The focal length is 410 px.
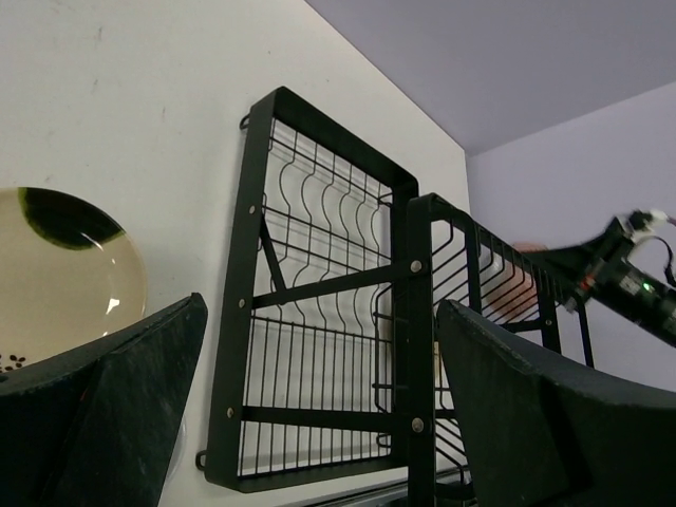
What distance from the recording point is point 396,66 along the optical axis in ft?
2.553

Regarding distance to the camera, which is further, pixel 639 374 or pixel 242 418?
pixel 639 374

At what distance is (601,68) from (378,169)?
51.5 centimetres

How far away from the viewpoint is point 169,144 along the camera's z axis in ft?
1.378

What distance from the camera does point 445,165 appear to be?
92.2 cm

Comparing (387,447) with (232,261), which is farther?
(387,447)

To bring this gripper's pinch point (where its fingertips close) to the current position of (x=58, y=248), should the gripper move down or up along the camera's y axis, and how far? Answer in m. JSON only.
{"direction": "up", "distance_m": 0.024}

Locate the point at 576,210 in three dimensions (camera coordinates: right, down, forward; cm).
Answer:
(50.7, -9.6, 86.8)

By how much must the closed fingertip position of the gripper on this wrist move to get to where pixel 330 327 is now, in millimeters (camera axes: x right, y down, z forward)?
(-2, 75, 385)

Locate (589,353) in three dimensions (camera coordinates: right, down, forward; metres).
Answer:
(0.261, 0.100, 0.422)

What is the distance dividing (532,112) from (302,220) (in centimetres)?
65.8

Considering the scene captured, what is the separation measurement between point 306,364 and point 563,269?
0.333 m

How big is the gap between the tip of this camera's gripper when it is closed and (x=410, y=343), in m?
0.125

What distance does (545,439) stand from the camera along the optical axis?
0.071 m

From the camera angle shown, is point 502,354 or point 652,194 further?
point 652,194

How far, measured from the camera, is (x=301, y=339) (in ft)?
1.632

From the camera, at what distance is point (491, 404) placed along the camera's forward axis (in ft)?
0.316

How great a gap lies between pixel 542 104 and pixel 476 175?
226 millimetres

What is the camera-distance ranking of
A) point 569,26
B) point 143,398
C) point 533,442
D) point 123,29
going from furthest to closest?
point 569,26
point 123,29
point 143,398
point 533,442

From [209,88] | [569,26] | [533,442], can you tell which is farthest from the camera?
[569,26]

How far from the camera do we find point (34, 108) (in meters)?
0.335

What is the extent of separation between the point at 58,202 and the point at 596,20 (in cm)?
81.7

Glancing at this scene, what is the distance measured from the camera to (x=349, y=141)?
0.553m

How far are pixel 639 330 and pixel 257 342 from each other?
70.6cm

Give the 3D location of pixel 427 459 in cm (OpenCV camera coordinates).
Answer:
(5.1, 11.5, 23.1)

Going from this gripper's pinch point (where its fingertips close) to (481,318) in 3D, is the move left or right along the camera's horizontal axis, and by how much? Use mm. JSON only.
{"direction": "right", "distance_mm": 48}

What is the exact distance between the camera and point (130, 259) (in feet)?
1.172
